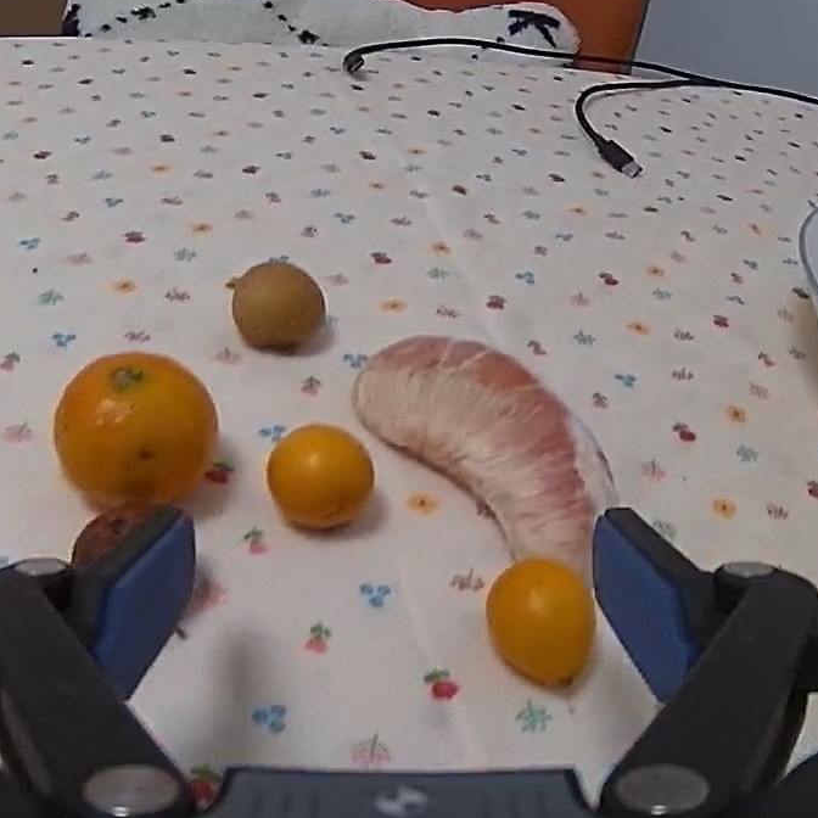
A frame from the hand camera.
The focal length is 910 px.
<question>If the camera were focused on the brown round fruit located at (279, 301), would switching to the smaller oval orange fruit located at (541, 622) mean focusing farther away? Format: JSON</question>
<answer>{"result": "no"}</answer>
<question>If this picture were rotated 90 degrees counterclockwise, which of the brown round fruit located at (279, 301) or the smaller oval orange fruit located at (541, 622) would be further left? Format: JSON</question>
<answer>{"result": "the brown round fruit"}</answer>
<question>If the image centre were the origin and the x-axis pointed left, would the brown round fruit located at (279, 301)'s x value be positive or negative? Format: JSON</question>
<answer>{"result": "positive"}</answer>
<question>To drag a cursor across this photo from the brown round fruit located at (279, 301) to the smaller oval orange fruit located at (541, 622), which way would you move the mouse, right or left? Format: JSON</question>
<answer>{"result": "right"}</answer>
<question>Stitching this image onto the right end of a panorama, would the smaller oval orange fruit located at (541, 622) sit nearer the stitch line than the far edge? Format: JSON</question>
<answer>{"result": "no"}</answer>
